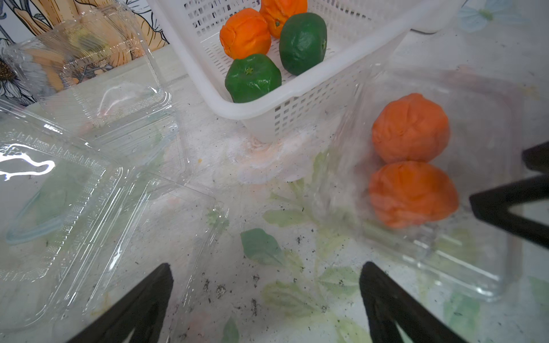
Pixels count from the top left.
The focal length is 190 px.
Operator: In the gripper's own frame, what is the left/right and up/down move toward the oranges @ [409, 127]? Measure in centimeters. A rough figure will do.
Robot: 13 right; 4 up
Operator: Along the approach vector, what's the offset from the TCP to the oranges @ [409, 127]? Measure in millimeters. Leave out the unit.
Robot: 116
